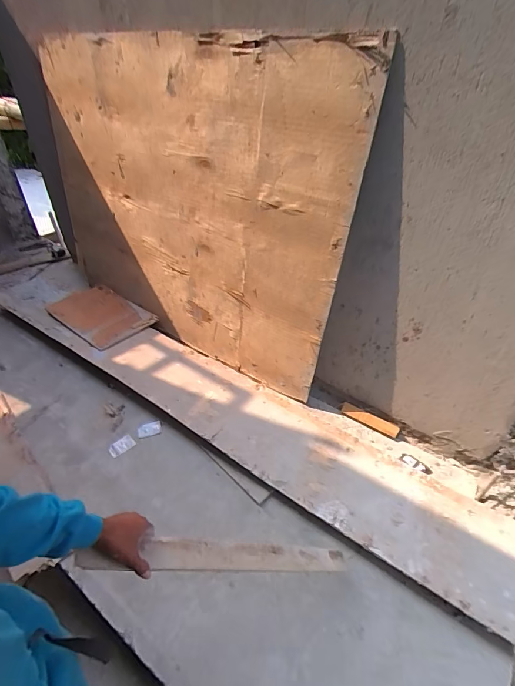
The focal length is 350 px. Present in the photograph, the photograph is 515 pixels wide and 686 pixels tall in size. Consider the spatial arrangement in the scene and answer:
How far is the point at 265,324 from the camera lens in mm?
1367

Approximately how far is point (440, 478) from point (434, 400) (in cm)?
28.1

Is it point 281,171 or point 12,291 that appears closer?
point 281,171

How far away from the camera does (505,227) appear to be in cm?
85.2

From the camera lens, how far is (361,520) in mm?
1061

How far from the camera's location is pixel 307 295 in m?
1.208

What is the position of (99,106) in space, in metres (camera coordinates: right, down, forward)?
(-0.590, -0.881, 1.294)

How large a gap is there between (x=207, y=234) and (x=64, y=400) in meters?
0.876

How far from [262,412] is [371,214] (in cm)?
78.8

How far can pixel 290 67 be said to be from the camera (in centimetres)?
92.4

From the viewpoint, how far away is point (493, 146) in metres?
0.790

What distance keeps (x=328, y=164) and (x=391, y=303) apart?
0.464 meters

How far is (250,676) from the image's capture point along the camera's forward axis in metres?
0.831

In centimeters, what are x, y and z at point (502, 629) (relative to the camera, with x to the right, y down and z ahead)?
(60.1, 70.3, 85.1)

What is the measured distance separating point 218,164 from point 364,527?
1233mm

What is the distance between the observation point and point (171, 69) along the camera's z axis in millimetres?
1092

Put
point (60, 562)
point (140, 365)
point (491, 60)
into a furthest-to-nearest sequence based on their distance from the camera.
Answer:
point (140, 365) → point (60, 562) → point (491, 60)

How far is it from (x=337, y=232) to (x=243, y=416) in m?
0.732

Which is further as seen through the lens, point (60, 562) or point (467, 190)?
point (60, 562)

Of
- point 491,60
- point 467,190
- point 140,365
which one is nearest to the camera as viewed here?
point 491,60

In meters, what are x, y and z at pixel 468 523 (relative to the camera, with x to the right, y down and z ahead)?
(0.630, 0.539, 1.035)

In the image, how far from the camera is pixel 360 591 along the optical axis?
3.225 ft
